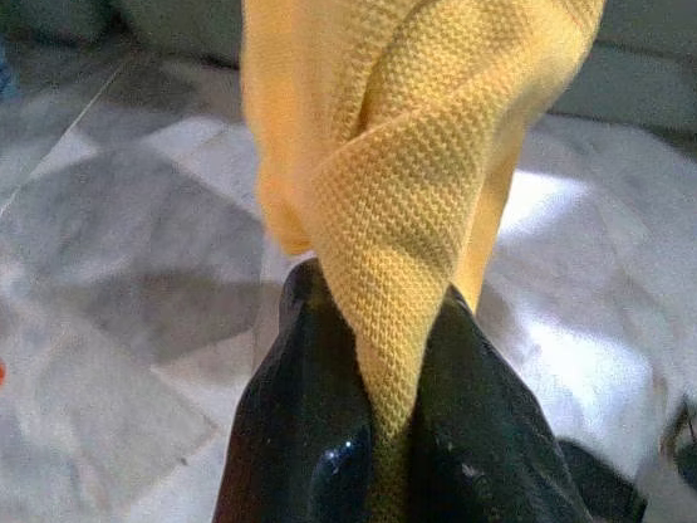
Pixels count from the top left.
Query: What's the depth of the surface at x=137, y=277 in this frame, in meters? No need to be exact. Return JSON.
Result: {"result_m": 0.80}
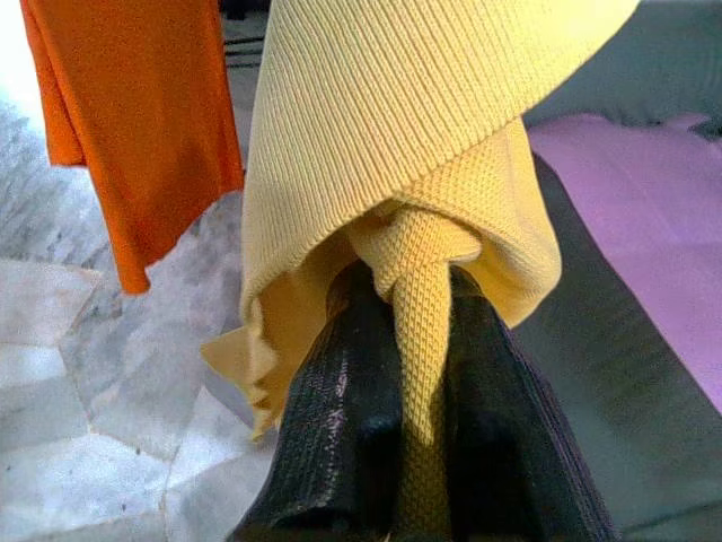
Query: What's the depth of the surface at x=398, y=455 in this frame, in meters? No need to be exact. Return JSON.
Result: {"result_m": 0.06}
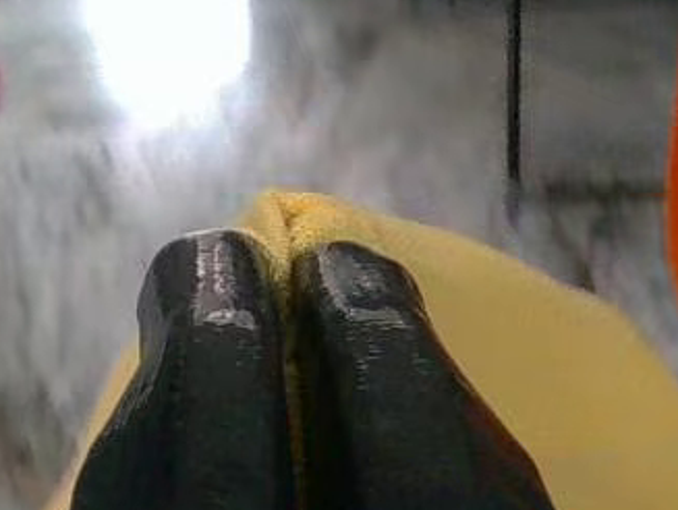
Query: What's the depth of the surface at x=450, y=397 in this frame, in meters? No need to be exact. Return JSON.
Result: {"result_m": 0.07}
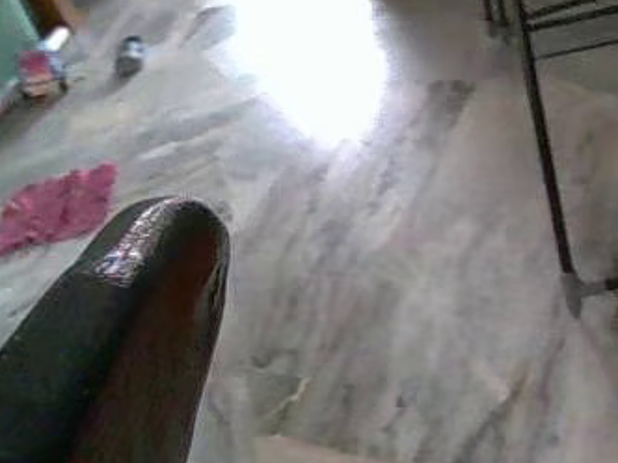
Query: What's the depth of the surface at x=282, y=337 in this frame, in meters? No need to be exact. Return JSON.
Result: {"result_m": 1.09}
